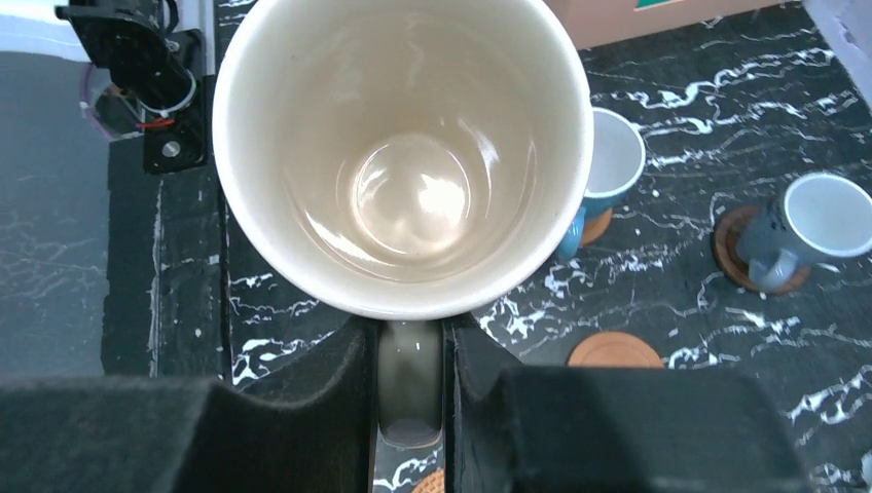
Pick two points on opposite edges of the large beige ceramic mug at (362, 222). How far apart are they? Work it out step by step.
True span: about 7.8 cm
Endpoints: (239, 222), (570, 222)
Span in the image = 570 - 239 = 331 px
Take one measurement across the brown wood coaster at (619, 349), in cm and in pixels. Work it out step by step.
True span: about 7.1 cm
Endpoints: (575, 348), (654, 350)
Span in the image = sqrt((654 - 575)^2 + (350 - 348)^2) = 79 px
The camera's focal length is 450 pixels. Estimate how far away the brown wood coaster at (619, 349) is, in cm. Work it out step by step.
Depth = focal length * true span / span in the image = 450 * 7.1 / 79 = 40.4 cm
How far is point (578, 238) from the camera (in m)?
0.347
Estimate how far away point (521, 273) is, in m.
0.105
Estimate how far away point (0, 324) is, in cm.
44.4
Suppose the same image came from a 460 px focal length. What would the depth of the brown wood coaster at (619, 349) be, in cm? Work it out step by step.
Depth = focal length * true span / span in the image = 460 * 7.1 / 79 = 41.3 cm
